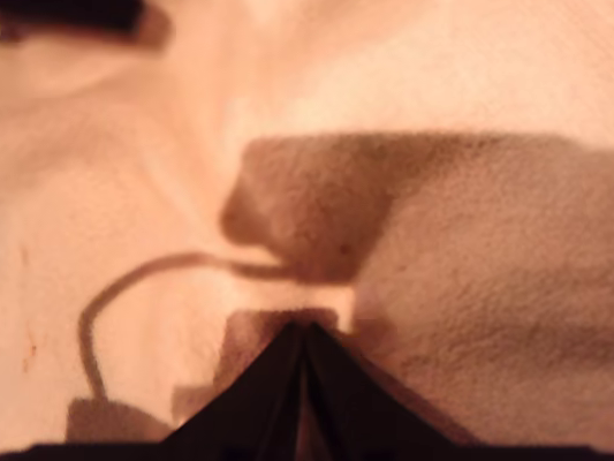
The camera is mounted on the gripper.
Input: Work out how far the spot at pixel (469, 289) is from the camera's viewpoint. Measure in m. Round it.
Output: approx. 0.12m
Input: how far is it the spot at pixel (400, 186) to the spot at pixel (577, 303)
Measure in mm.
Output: approx. 46mm
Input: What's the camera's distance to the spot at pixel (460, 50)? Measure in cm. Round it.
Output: approx. 13cm
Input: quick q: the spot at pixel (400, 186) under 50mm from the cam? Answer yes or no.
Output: no
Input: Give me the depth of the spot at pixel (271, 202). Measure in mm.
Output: approx. 136mm
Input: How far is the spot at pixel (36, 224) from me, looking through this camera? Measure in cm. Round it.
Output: approx. 16cm
